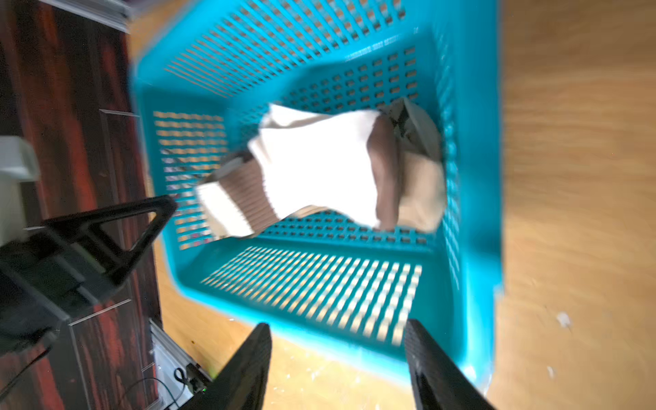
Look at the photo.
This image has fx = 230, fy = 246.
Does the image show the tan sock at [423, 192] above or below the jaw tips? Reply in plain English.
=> In the image, the tan sock at [423, 192] is above the jaw tips.
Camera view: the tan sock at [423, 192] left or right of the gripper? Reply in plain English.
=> With respect to the fingers, the tan sock at [423, 192] is located on the right.
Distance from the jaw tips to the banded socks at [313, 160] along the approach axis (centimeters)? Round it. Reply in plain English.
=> The gripper's remaining advance to be level with the banded socks at [313, 160] is 13 centimeters.
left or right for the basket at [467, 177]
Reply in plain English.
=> With respect to the fingers, the basket at [467, 177] is located on the right.
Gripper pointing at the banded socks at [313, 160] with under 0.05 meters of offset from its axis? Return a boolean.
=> true
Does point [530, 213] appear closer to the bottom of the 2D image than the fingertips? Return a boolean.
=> False.
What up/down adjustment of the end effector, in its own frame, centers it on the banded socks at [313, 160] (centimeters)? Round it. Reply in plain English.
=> In the tool frame, the vertical correction needed to align with the banded socks at [313, 160] is 3 centimeters up.
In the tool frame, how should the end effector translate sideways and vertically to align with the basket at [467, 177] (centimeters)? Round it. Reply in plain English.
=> The sideways and vertical offset from the gripper's axis to the basket at [467, 177] is 6 centimeters right and 5 centimeters up.
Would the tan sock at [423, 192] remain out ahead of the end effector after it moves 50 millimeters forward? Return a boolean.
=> true
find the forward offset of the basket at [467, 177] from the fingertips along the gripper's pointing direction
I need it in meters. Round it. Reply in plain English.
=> The gripper's remaining advance to be level with the basket at [467, 177] is 0.04 meters.
